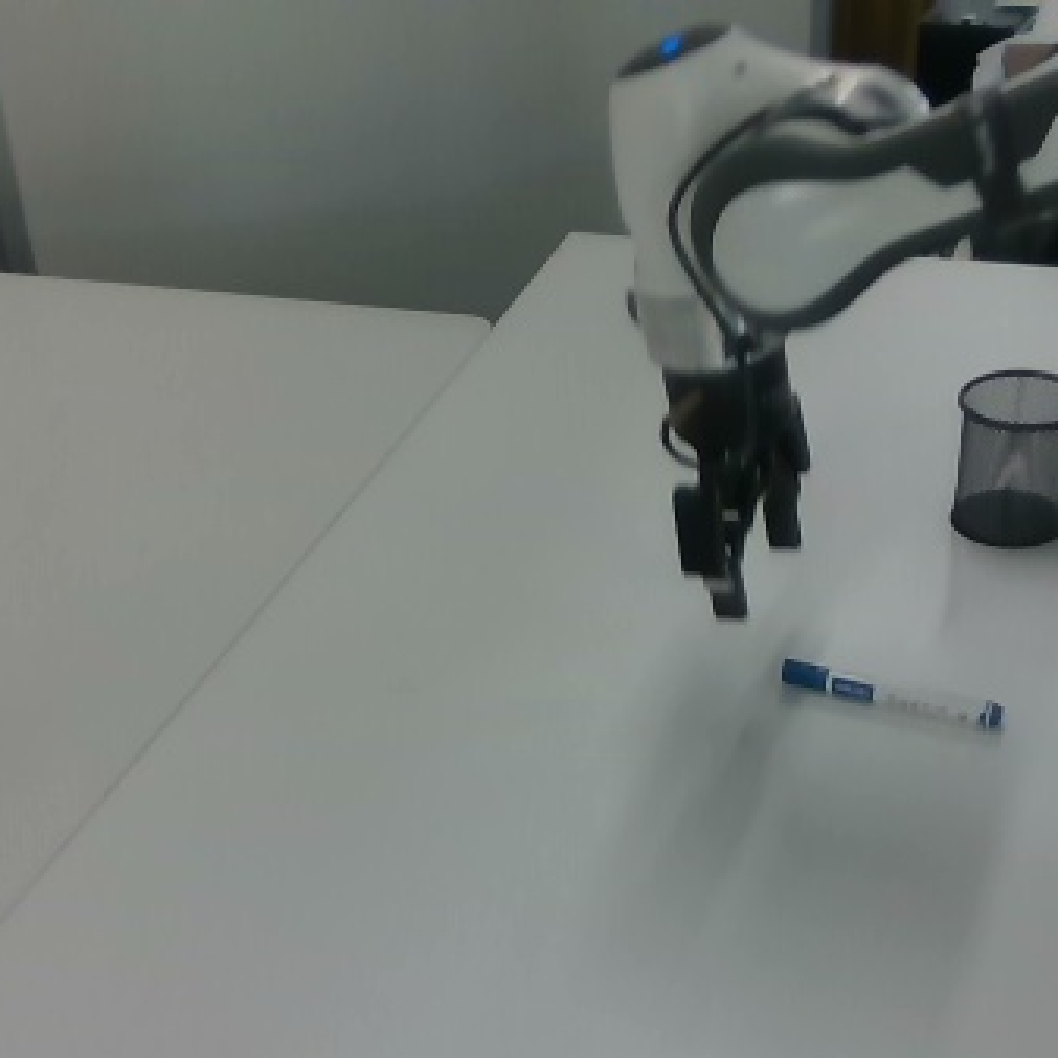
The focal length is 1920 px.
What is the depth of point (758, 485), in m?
1.173
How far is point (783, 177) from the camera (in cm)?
94.6
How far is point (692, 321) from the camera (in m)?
1.100
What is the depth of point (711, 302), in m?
1.091
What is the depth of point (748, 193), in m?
0.954
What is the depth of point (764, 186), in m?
0.950
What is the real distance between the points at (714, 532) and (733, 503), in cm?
3.9
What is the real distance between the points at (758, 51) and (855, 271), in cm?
15.9
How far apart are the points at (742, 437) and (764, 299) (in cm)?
17.2
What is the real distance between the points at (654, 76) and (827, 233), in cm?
15.6
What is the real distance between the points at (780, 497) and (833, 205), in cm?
32.3
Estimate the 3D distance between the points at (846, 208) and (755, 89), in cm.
13.2
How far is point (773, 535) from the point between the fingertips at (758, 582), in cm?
4.5
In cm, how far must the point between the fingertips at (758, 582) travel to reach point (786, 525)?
4.7
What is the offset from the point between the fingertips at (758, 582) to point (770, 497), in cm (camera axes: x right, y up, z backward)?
1.0, 5.6, -1.1
